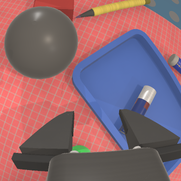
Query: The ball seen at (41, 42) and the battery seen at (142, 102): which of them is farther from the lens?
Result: battery
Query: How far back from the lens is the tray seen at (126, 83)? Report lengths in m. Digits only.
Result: 0.181
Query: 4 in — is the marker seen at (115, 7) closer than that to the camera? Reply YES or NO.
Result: NO.
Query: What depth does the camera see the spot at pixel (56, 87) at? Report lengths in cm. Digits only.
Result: 16.9
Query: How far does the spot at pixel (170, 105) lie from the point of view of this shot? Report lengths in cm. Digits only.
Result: 19.0
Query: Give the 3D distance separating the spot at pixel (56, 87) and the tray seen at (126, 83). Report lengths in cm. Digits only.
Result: 8.7
